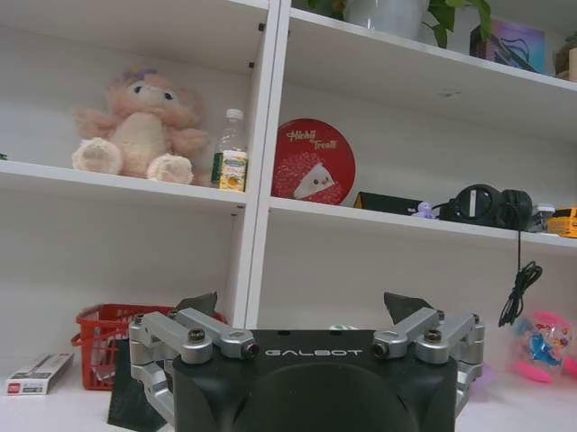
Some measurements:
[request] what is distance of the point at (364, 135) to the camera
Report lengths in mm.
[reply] 901 millimetres
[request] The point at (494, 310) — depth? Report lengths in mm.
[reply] 955 millimetres
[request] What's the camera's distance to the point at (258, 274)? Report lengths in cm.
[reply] 57.1 centimetres
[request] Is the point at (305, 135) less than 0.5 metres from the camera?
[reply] No
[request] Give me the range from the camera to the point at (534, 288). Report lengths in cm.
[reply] 98.8 centimetres
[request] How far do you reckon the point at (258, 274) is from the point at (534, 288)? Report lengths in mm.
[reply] 863 millimetres
